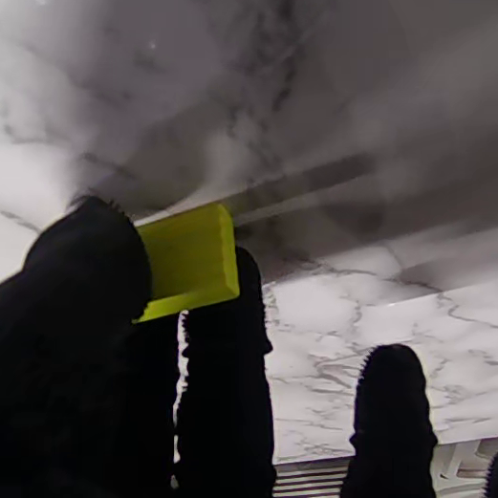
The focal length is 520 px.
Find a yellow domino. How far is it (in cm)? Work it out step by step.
Location: (191, 262)
Opposite edges: (170, 216), (194, 308)
Apparent size = √((194 - 170)² + (308 - 216)²) = 95 px
Real size ≈ 2.0 cm
Depth = focal length · real size / apparent size = 520 · 2.0 / 95 = 10.9 cm
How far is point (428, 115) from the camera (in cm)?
8.8
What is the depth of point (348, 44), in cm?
7.4
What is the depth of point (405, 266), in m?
0.14
